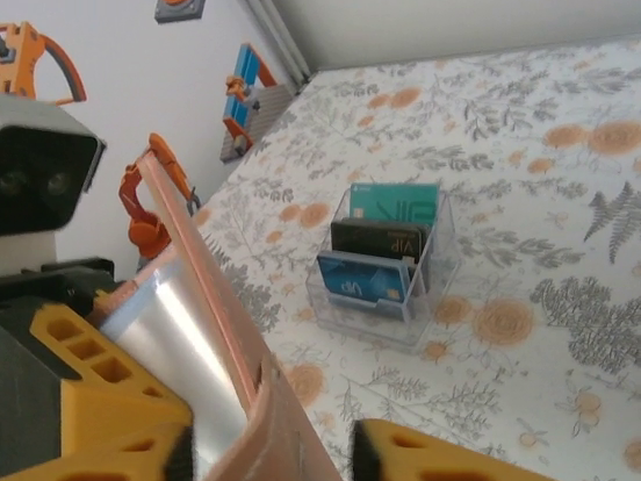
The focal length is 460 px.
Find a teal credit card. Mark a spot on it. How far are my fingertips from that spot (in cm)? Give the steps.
Where the fingertips would meet: pixel (273, 443), depth ~ 9.4 cm
Teal credit card: pixel (410, 202), depth ~ 38.0 cm
Forward = object depth - fingertip depth = 38.0 - 9.4 = 28.6 cm
Right of the fingertips ~ 11.6 cm
Down from the fingertips ~ -9.6 cm
Distance = sqrt(forward**2 + right**2 + down**2) = sqrt(28.6**2 + 11.6**2 + (-9.6)**2) = 32.3 cm
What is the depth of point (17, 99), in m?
0.152
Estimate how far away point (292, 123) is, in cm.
71.7
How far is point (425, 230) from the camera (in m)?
0.355
